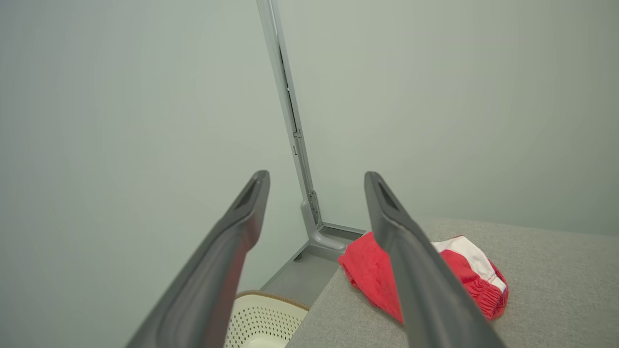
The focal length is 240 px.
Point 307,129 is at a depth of 36 inches.
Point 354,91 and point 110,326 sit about 33 inches from each other.
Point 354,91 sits 30 inches from the camera.
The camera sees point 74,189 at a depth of 15 inches.
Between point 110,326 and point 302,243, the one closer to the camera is point 110,326.
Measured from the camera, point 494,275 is 10 inches away.
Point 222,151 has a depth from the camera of 24 inches.
